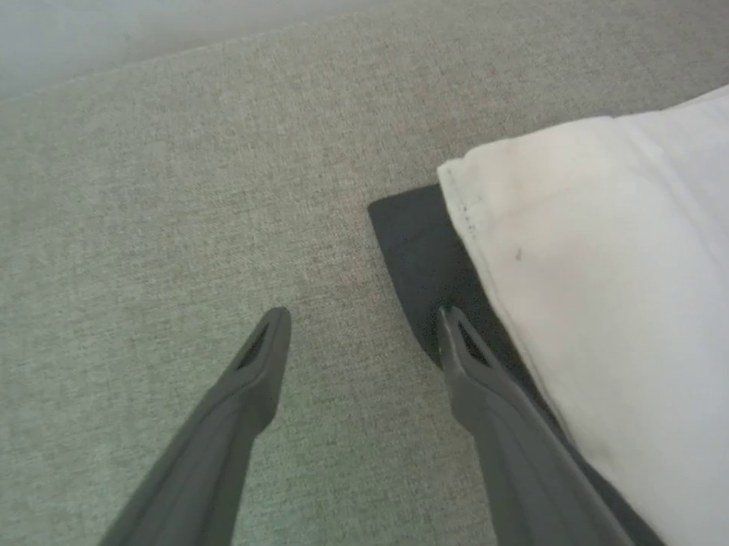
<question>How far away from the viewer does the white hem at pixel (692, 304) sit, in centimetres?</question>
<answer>10.5 cm</answer>
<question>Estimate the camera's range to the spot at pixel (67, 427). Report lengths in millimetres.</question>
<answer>117 mm</answer>
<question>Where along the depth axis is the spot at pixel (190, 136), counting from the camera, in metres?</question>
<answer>0.141 m</answer>
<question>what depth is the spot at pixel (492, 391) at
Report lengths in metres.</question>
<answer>0.075 m</answer>
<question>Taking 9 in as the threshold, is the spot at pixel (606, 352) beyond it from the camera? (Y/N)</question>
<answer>N</answer>
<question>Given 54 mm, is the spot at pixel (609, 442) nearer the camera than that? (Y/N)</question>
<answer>N</answer>
